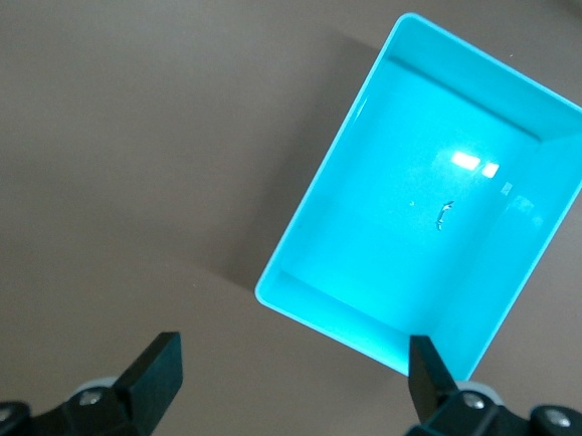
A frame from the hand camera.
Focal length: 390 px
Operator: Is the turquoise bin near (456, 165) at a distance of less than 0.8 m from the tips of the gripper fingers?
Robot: Yes
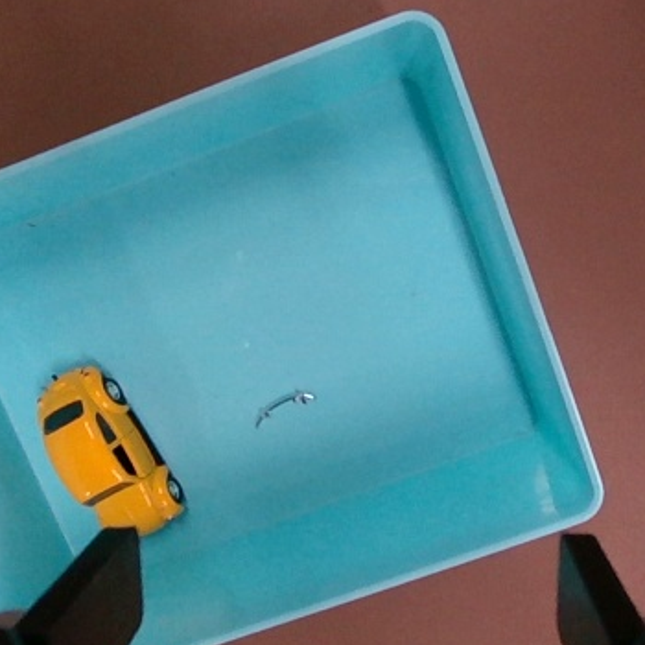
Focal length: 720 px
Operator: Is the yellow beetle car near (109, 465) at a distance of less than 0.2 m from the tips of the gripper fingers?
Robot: No
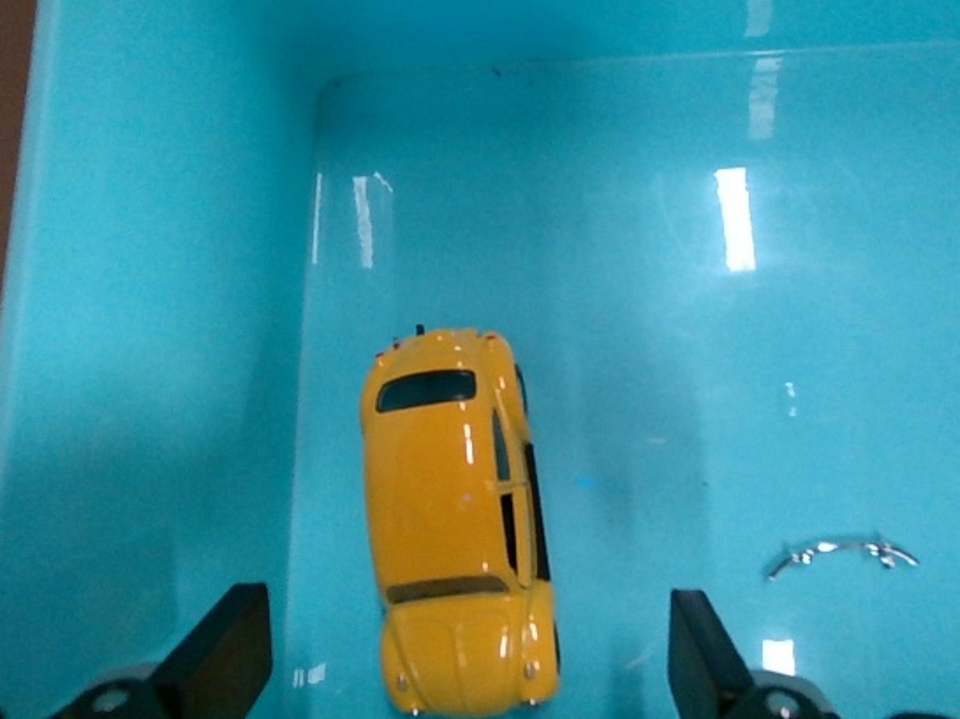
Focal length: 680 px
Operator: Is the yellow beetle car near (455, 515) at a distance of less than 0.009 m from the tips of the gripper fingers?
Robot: No
